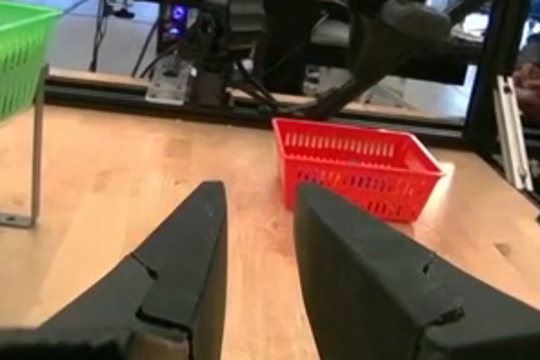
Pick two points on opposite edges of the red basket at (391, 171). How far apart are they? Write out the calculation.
True size ~ 14.2 cm
Edge pixels: (281, 162), (438, 182)
Size in the image = sqrt((438 - 281)**2 + (182 - 162)**2) = 158 px
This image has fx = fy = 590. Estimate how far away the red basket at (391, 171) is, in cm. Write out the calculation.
Distance = focal length * true size / size in the image = 590 * 14.2 / 158 = 53.0 cm
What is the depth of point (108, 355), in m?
0.035
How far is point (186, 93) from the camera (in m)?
0.808
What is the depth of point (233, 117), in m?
0.771
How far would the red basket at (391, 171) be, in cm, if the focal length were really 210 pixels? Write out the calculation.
Distance = focal length * true size / size in the image = 210 * 14.2 / 158 = 18.9 cm
